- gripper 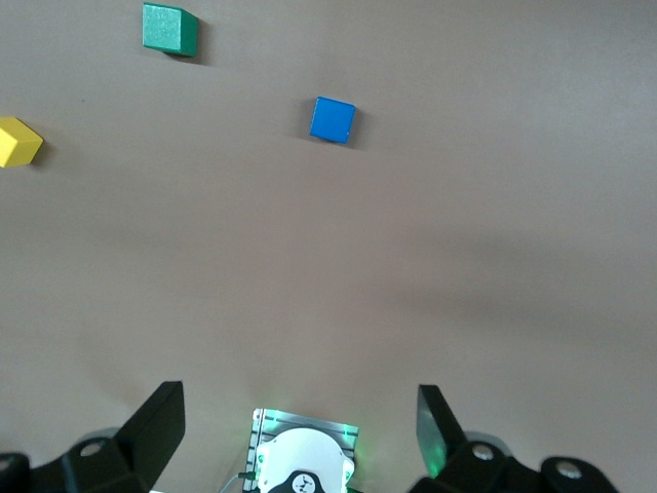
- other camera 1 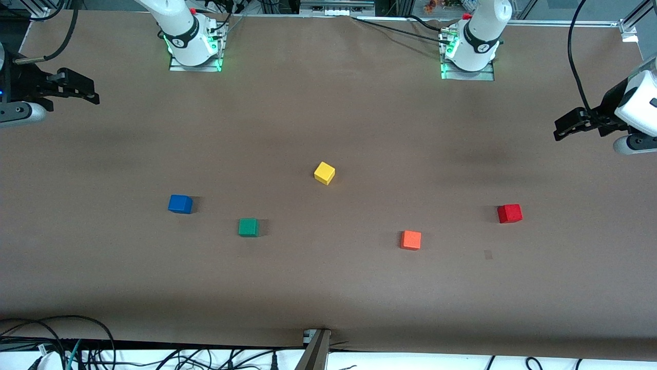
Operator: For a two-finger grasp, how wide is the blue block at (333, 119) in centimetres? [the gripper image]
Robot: 5.1 cm
